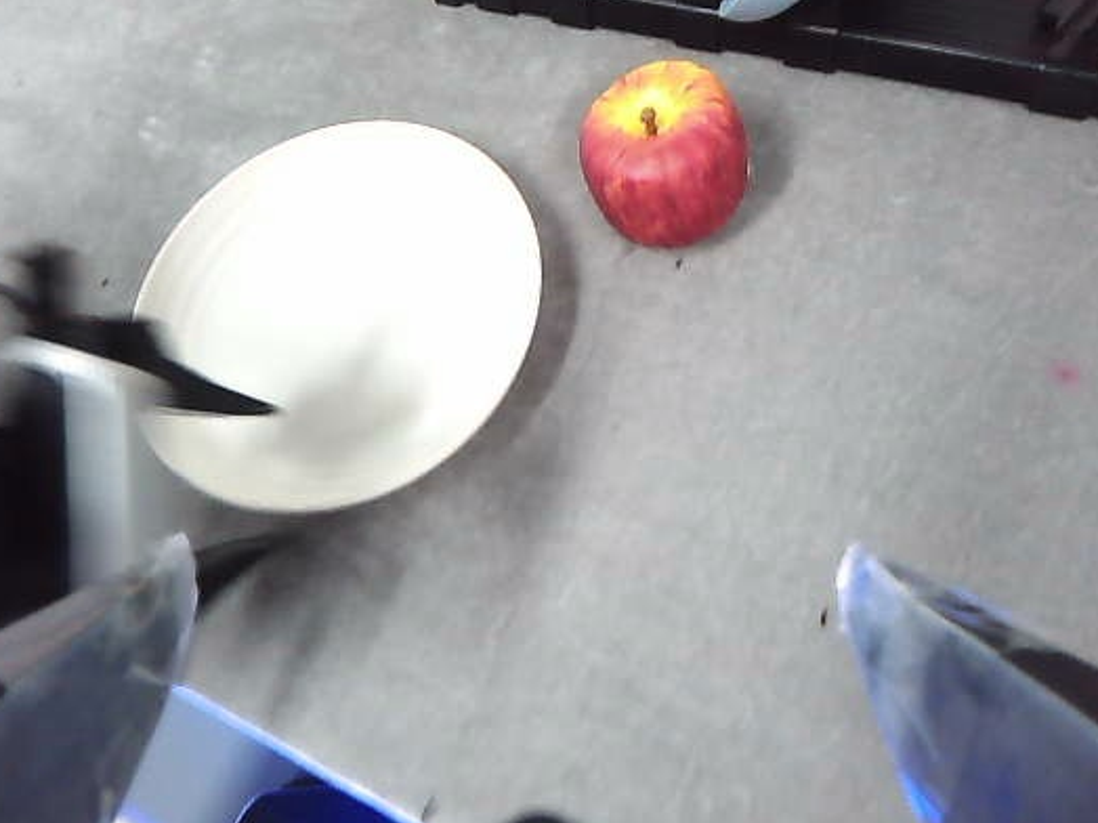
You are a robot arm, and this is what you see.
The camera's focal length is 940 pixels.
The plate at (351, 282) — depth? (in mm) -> about 463 mm
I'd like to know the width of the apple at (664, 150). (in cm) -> about 6.6 cm
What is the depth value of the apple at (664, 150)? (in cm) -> about 37.5 cm
